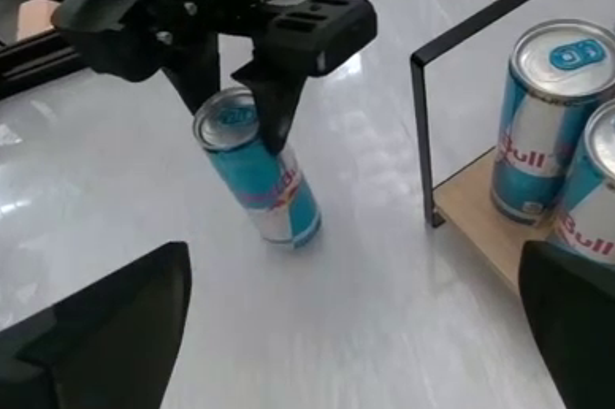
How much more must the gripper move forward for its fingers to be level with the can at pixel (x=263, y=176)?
0.227m along the approach axis.
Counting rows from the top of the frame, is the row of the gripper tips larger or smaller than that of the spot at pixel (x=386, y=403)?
The row number is smaller for the gripper tips.
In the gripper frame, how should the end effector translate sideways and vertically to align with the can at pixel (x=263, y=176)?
It's 0.040m left and 0.058m down.
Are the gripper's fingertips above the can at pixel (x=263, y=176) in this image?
No.
